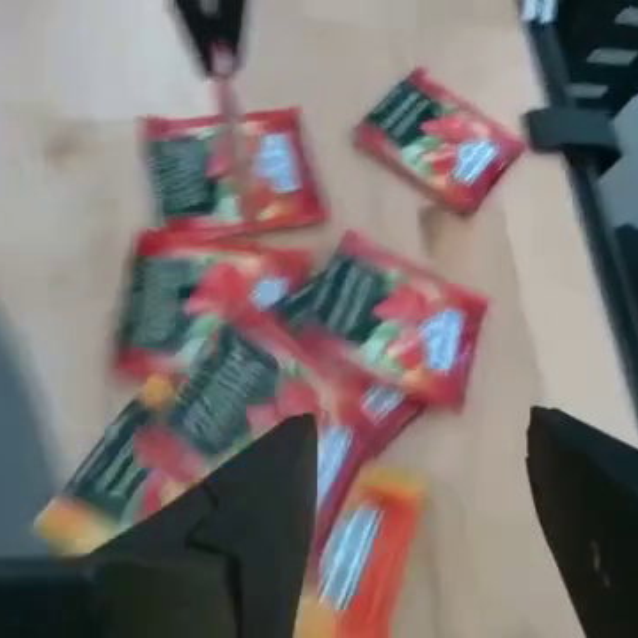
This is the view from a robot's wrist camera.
The forward offset of the red packet near 424,132 from the gripper's fingertips along the gripper's pointing direction is 22 cm.
The side-to-side move that centers the gripper on the dark green label near 231,383 is 6 cm to the left.
In the wrist camera image, pointing straight at the red packet near 424,132 requires the gripper to move up.
Compared with the fingertips, the red packet near 424,132 sits off to the side by 2 cm to the right.
